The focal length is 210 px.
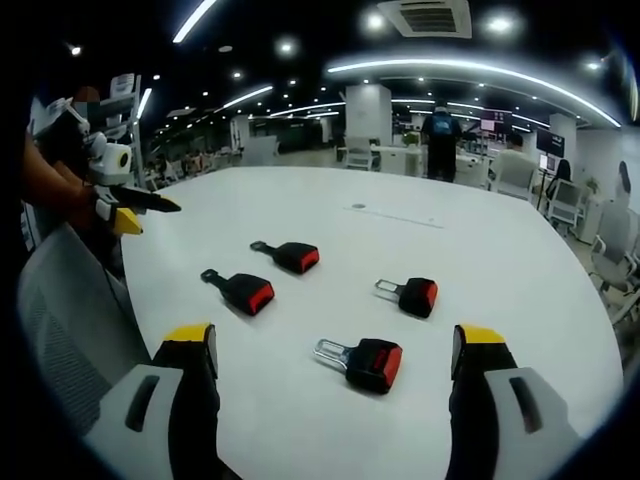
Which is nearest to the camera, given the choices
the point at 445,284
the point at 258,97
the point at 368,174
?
the point at 445,284

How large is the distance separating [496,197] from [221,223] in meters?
1.17

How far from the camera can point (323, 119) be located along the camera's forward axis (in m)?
5.45

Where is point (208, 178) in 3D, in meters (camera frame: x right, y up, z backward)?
(-0.938, 0.455, -1.445)

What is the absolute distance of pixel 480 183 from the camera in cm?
254.8

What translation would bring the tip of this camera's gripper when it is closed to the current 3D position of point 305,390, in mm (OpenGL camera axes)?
(-25, -88, -38)

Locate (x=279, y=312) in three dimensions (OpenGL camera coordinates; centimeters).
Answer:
(-6.4, -10.3, -26.6)

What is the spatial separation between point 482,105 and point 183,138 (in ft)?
27.83

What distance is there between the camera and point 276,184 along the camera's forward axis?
999mm

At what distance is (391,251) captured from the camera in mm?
397

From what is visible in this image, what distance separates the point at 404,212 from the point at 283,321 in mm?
475

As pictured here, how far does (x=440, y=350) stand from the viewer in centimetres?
18.9

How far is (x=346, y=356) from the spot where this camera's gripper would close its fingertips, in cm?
9.9

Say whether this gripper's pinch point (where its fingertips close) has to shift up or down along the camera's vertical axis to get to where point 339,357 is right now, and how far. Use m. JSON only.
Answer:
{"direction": "down", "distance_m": 0.068}

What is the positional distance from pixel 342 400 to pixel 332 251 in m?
0.28

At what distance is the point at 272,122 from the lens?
5.78m

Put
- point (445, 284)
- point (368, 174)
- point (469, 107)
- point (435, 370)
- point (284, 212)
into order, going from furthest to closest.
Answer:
point (469, 107) > point (368, 174) > point (284, 212) > point (445, 284) > point (435, 370)

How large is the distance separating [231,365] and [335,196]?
0.66 m

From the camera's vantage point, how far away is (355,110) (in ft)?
15.13

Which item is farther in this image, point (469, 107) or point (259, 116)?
point (259, 116)

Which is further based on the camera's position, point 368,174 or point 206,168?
point 206,168

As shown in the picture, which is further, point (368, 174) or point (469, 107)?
point (469, 107)

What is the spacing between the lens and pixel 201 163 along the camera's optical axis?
4.67m

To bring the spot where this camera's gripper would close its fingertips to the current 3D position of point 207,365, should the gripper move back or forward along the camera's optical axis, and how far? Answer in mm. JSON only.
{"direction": "back", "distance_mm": 62}

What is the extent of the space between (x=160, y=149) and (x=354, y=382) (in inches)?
275.90

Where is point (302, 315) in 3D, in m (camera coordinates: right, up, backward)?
(-0.032, -0.103, -0.260)

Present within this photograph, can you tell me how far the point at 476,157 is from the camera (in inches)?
102.60
